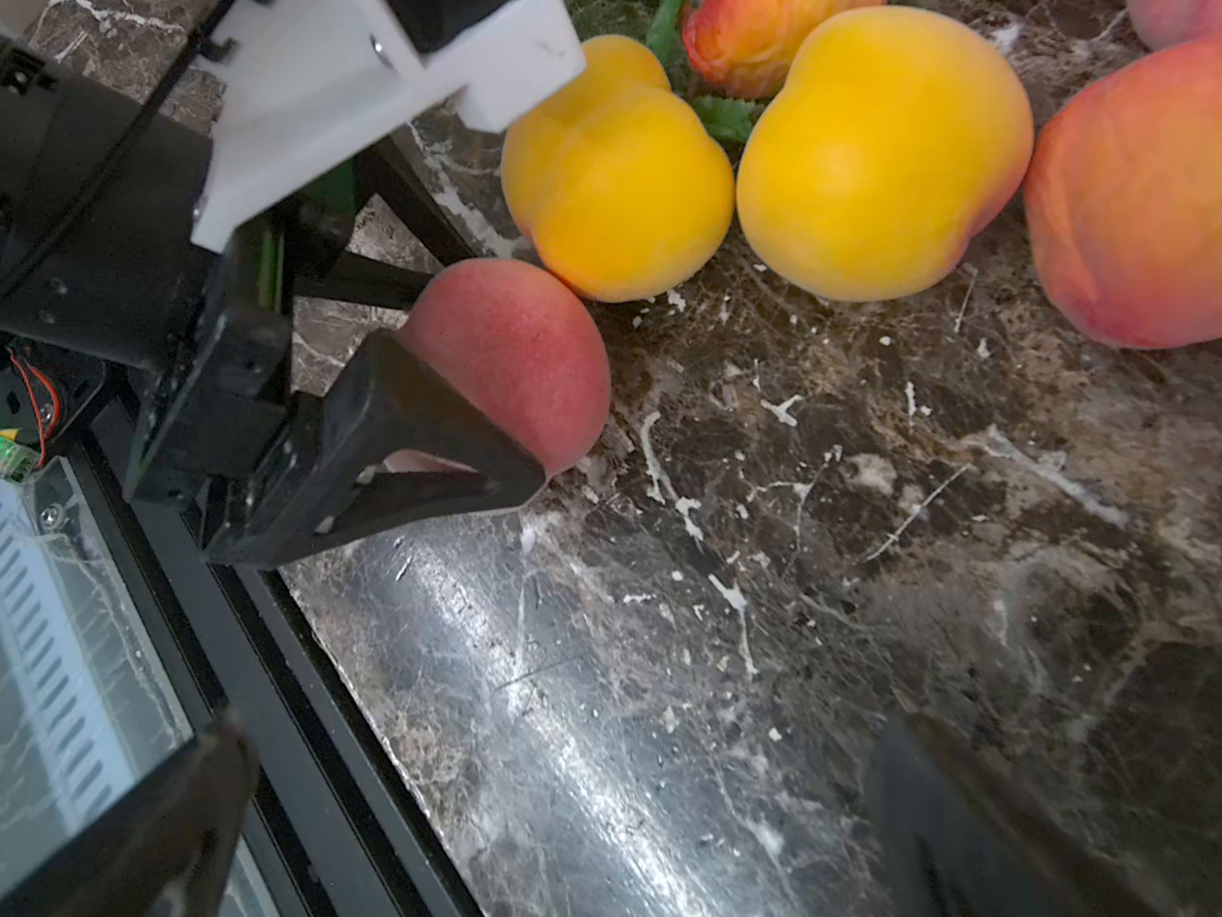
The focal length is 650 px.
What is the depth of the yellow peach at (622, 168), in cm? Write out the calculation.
Actual size ≈ 6.5 cm
Edge pixels: (527, 238), (696, 116)
Apparent size = √((696 − 527)² + (238 − 116)²) = 208 px
Depth = focal length × actual size ÷ apparent size = 650 × 6.5 ÷ 208 = 20.3 cm
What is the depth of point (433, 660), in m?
0.249
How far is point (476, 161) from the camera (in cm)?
31.3
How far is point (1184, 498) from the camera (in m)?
0.189
